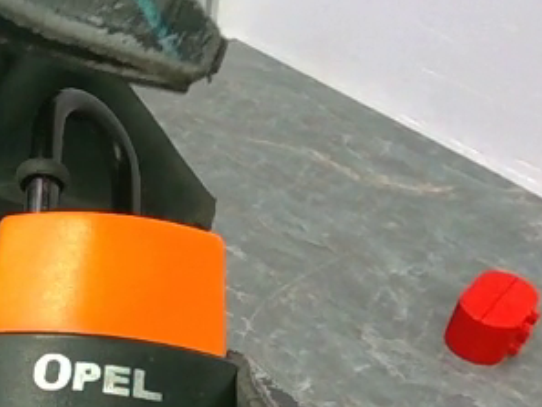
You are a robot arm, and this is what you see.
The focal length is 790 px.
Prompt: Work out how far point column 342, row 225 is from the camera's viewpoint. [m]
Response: 0.628 metres or so.

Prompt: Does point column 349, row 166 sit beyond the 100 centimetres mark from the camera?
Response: nope

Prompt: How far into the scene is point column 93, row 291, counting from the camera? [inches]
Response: 5.0 inches or so.

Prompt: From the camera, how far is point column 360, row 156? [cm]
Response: Close to 72.9 centimetres.

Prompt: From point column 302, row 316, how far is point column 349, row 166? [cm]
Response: My estimate is 21.5 centimetres.

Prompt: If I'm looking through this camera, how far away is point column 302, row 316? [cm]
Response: It's about 52.7 centimetres away.

